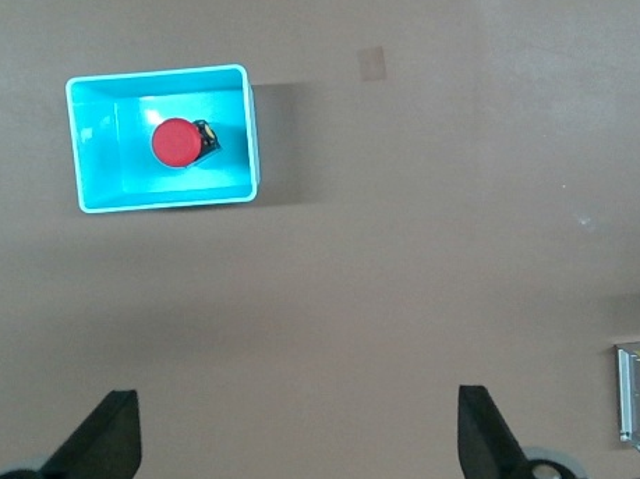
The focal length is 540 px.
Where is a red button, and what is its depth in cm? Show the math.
Position in the image: (174, 138)
Edge pixels: (152, 142), (201, 142)
Size in the image = 201 - 152 = 49 px
Real size ≈ 3.8 cm
Distance = focal length × real size / size in the image = 540 × 3.8 / 49 = 41.9 cm
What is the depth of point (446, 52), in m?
0.492
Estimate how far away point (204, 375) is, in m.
0.524
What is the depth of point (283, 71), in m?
0.495
